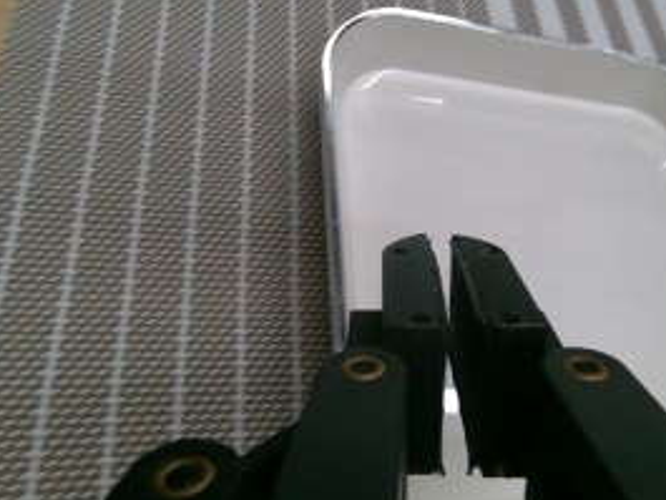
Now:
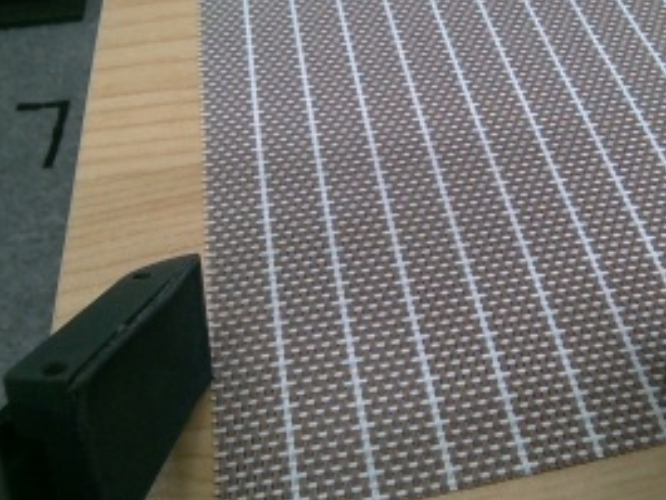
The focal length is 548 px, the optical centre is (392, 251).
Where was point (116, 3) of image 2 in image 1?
out of view
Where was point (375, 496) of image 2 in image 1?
out of view
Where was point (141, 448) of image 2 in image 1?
on the gripper
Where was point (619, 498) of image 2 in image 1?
out of view
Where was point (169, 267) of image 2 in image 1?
on the gripper
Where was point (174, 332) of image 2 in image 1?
on the gripper
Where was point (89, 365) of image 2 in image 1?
on the gripper
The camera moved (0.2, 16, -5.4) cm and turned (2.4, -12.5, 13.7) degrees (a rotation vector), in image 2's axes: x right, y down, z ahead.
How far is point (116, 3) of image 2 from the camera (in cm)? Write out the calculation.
In image 1: out of view, so can't triangulate
Depth by eye: about 15.2 cm
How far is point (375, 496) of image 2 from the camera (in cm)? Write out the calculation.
In image 1: out of view, so can't triangulate
Depth by eye: about 8.9 cm
